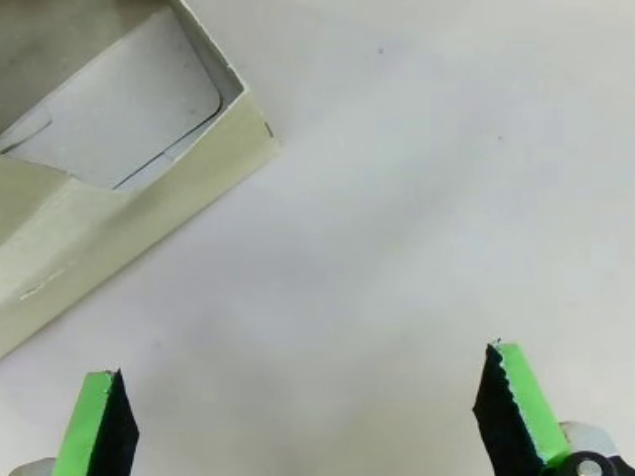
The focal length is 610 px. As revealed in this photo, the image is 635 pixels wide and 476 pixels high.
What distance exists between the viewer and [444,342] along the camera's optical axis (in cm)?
23.6

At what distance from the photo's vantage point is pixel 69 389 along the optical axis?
0.246 metres

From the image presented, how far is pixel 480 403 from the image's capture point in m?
0.137

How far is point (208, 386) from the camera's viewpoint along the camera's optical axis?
9.51 inches

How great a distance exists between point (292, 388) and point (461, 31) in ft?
0.532

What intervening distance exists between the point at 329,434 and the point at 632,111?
186mm

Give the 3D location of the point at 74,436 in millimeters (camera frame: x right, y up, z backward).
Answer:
(-46, -38, -106)

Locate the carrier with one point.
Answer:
(20, 198)

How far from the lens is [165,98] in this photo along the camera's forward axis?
0.247 m

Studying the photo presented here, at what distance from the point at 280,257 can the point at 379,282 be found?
4.0cm

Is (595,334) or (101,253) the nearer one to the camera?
(101,253)

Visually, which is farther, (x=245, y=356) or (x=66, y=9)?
(x=245, y=356)

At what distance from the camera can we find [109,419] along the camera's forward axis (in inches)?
4.54

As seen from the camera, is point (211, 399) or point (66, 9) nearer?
point (66, 9)

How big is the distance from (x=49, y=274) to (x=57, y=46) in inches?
3.78

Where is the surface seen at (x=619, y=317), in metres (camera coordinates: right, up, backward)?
(0.126, -0.033, -0.231)

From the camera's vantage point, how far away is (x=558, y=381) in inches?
9.14

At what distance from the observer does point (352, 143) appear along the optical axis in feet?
0.792
